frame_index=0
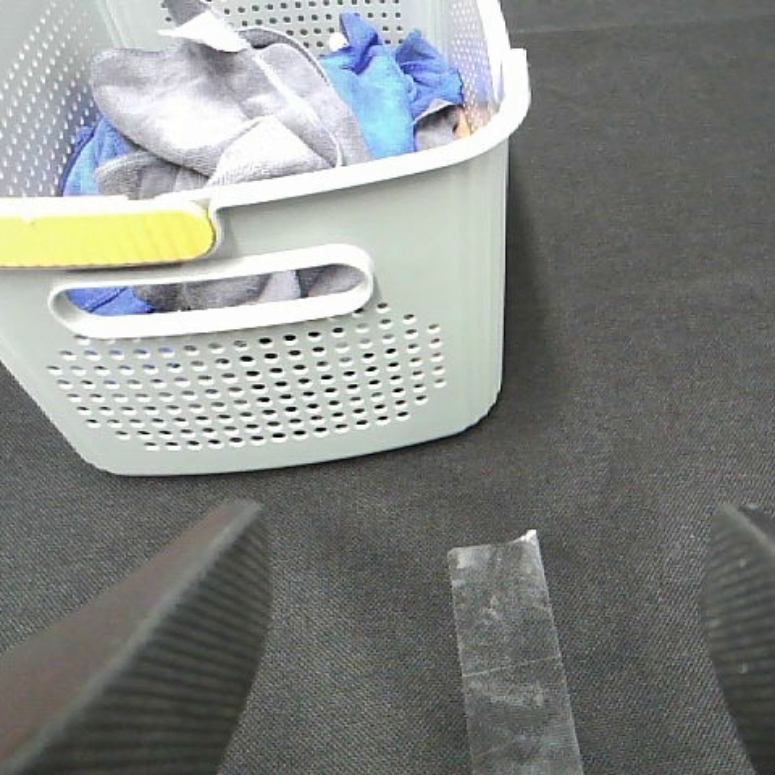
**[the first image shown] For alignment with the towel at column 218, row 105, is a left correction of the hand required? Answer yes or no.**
yes

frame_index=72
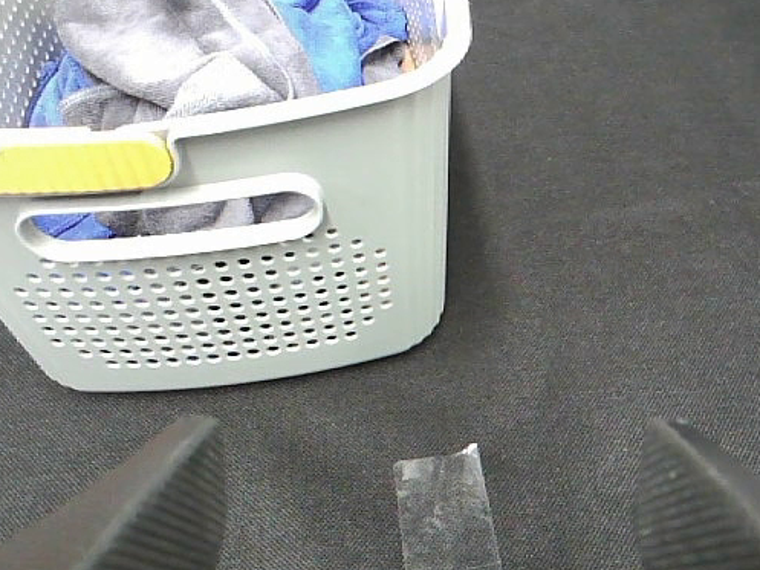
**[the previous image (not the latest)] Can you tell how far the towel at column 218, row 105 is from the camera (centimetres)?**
44.4 cm

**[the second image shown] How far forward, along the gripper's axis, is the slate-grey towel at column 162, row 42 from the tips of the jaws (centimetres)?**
36.3 cm

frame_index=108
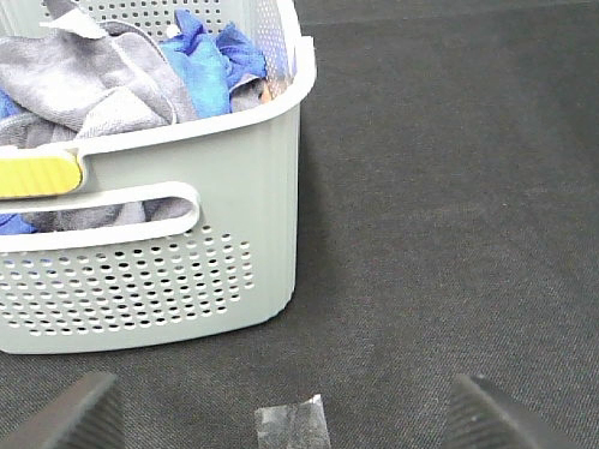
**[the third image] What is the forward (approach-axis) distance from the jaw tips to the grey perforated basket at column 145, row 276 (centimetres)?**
23.2 cm

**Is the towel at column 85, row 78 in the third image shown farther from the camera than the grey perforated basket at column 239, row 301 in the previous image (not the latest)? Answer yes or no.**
yes

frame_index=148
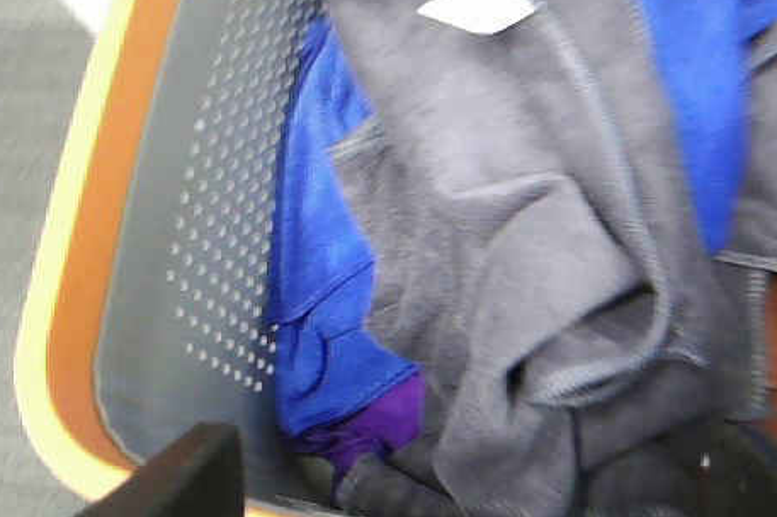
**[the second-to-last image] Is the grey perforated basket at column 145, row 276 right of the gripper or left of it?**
left

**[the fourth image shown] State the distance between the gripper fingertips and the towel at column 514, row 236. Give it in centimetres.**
16.8 cm

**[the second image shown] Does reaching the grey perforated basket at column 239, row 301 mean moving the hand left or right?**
left

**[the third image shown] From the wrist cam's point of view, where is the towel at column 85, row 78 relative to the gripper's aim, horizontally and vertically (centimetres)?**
left: 14.4 cm, up: 4.2 cm

